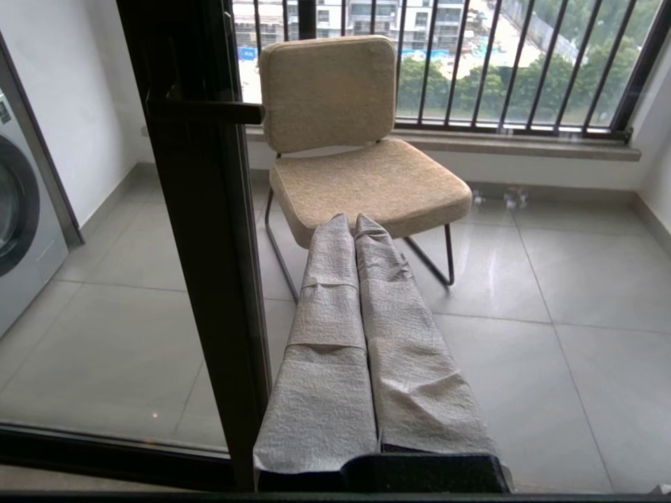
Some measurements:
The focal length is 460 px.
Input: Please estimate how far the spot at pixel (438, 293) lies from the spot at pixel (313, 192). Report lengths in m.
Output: ~0.61m
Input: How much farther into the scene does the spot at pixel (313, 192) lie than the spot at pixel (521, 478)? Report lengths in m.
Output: ~0.33m
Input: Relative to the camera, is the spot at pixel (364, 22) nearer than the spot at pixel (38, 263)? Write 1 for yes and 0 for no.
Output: 0
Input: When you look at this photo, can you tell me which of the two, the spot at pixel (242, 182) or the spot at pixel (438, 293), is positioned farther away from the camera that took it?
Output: the spot at pixel (438, 293)
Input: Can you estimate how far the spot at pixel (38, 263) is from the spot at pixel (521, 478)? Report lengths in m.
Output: ~1.69m
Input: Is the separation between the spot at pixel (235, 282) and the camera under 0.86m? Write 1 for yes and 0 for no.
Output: 1
